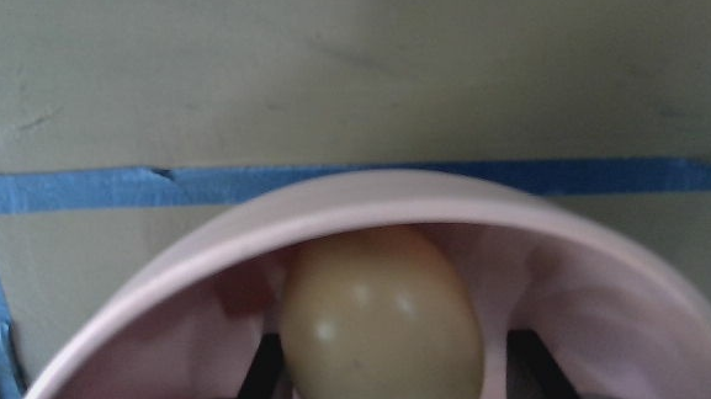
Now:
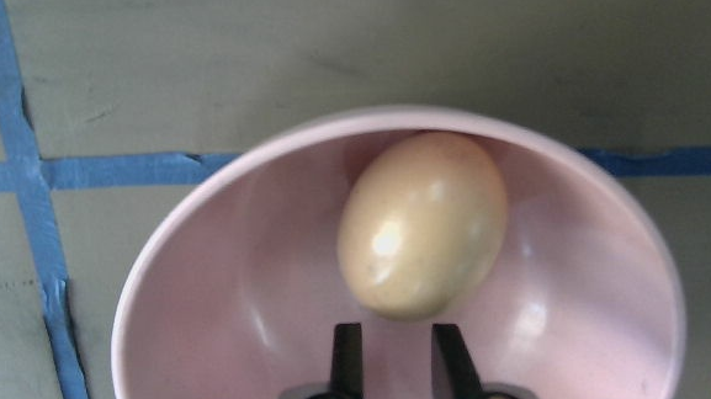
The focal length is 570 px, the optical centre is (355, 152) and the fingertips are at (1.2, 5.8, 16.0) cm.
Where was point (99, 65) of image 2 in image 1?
[31, 56]
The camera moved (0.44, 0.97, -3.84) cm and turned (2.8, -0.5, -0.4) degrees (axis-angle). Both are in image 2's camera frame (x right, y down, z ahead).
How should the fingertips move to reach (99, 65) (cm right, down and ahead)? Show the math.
Match in image 1: (31, 56)
Lens distortion: small
Corrected for the turn = (31, 56) rotated by (-2.8, 0.5, 0.4) degrees = (40, 83)
Shift in x = 40 - 99 = -59 px
Pixels from centre = 40 - 355 = -315 px
Depth = (focal length * move right - pixels from centre * move ahead) / shift = (570 * 0.44 - (-315) * (-3.84)) / (-59) = (250.8 - 1209.6) / (-59) = -958.8 / (-59) = 16.3 cm
Right of the camera = (x - centre x) * depth / focal length = (99 - 355) * 16.3 / 570 = -7.3 cm
Down from the camera = (y - centre y) * depth / focal length = (65 - 152) * 16.3 / 570 = -2.5 cm
Offset = (right, down, depth) - fingertips = (-7.3, -2.5, 16.3) - (1.2, 5.8, 16.0) = (-8.5, -8.3, 0.3) cm
If I closed now, would that point be between the fingertips? no
